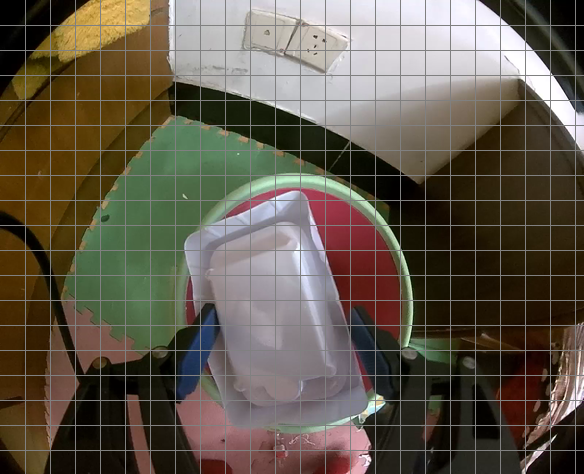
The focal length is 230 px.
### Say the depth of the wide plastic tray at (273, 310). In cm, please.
Roughly 9.9 centimetres from the viewpoint.

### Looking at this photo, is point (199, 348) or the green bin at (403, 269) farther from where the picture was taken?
Farther: the green bin at (403, 269)

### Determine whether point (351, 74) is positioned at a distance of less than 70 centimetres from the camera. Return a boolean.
true

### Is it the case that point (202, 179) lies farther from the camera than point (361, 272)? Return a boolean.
true

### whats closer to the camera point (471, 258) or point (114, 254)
Point (471, 258), by the look of it.

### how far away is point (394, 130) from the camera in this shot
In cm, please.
That's 37.9 centimetres.

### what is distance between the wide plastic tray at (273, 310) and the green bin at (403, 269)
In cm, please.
Straight line: 18.9 centimetres.

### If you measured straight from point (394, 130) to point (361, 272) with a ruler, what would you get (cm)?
31.6 centimetres

